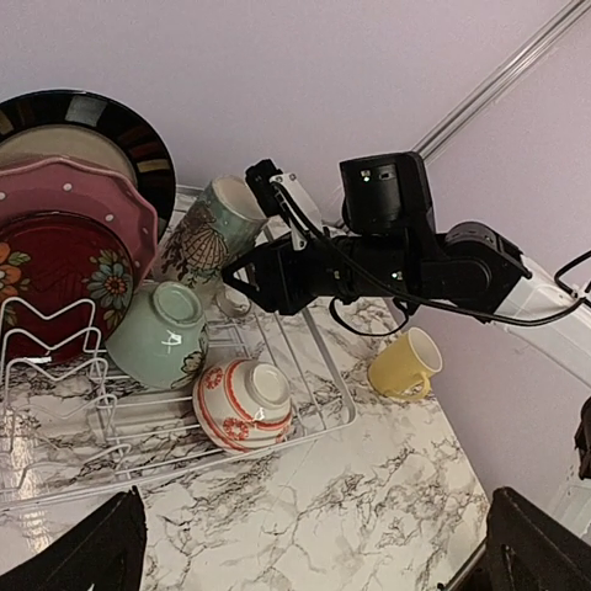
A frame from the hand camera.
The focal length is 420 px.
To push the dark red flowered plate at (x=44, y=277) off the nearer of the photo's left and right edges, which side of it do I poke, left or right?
right
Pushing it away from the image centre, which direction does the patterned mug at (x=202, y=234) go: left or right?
left
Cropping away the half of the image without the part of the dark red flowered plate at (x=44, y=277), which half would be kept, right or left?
left
